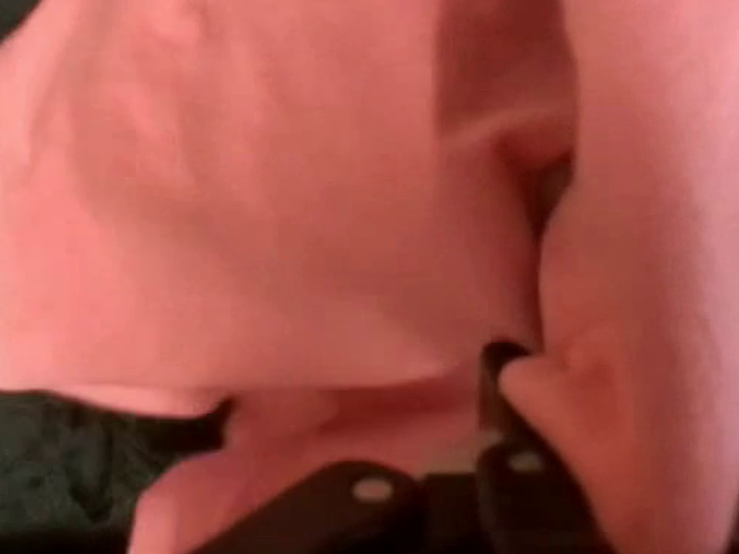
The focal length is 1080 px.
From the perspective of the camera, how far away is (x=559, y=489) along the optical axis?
0.122 m

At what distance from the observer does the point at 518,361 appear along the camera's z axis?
154 millimetres

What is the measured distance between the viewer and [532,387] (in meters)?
0.143

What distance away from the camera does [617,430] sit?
130 millimetres

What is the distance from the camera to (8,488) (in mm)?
324

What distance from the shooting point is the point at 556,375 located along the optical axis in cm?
14.2

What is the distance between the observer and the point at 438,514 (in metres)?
0.125

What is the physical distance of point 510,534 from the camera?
107mm

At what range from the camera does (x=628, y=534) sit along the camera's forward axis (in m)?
0.123

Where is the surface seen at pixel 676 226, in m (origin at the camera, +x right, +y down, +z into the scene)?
(0.036, -0.006, 0.128)
